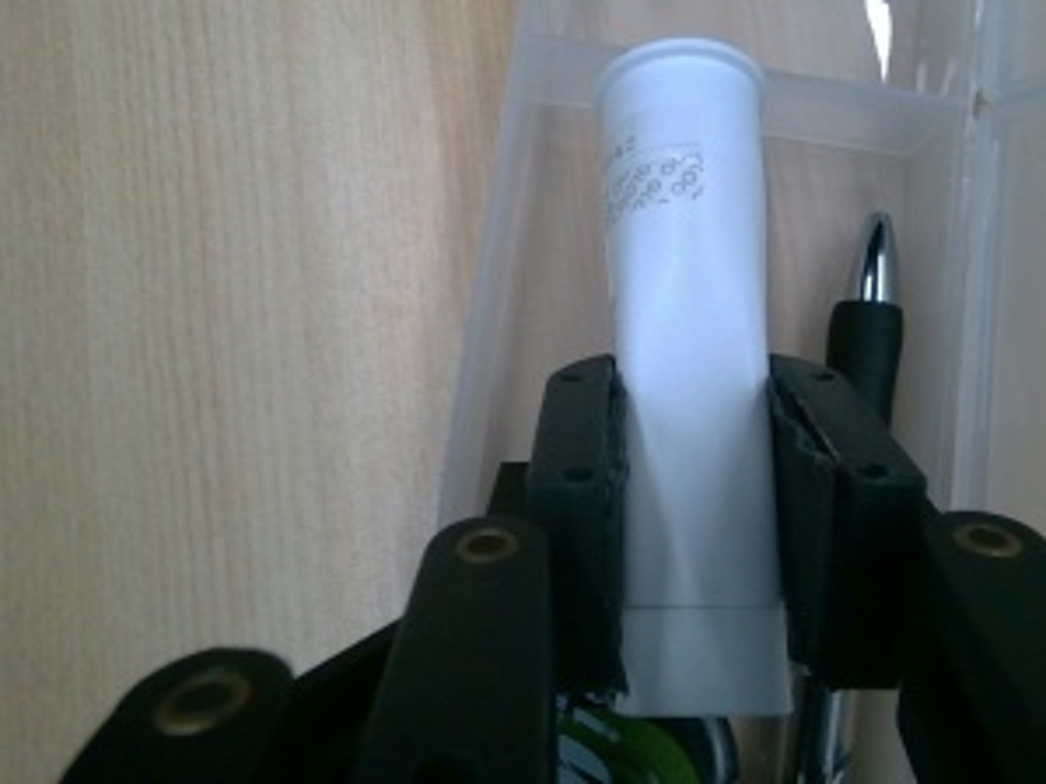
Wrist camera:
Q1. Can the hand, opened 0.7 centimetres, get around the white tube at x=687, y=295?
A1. No

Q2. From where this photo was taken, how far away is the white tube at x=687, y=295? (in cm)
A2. Approx. 9 centimetres

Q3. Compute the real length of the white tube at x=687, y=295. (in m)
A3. Approx. 0.09 metres

